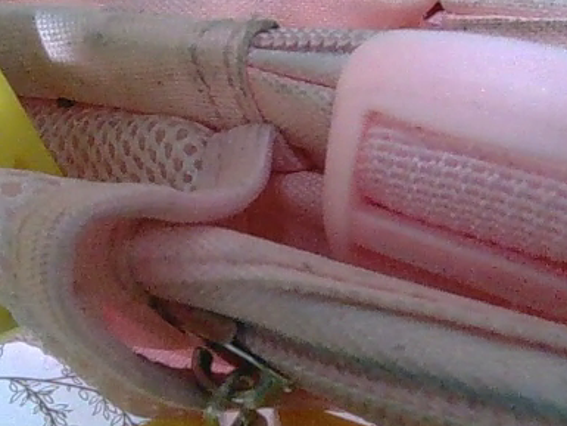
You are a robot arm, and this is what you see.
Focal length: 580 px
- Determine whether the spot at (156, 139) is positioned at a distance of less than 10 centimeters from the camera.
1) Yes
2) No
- 1)
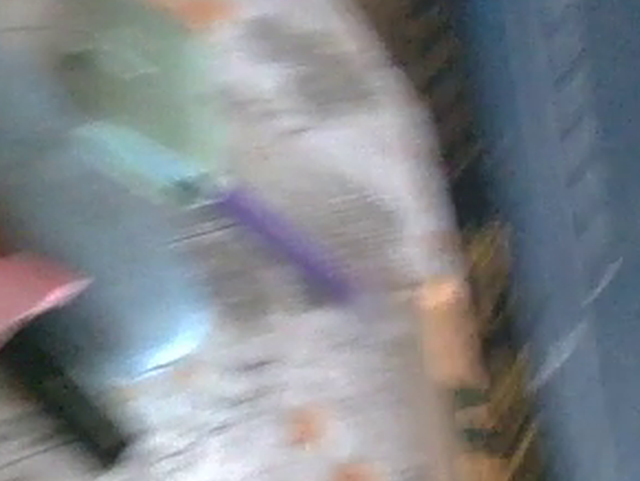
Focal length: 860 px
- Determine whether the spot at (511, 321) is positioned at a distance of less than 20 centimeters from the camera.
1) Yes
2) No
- 1)
